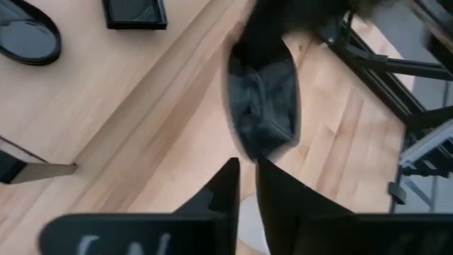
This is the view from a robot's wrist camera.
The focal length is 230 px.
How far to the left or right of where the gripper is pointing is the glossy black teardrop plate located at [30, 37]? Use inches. left: 7.5 in
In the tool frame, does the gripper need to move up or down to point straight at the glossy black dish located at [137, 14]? up
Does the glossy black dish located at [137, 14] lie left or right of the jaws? left
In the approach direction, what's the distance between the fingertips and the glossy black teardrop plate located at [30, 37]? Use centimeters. 12.4 cm
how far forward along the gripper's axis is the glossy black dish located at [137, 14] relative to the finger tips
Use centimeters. 18.6 cm
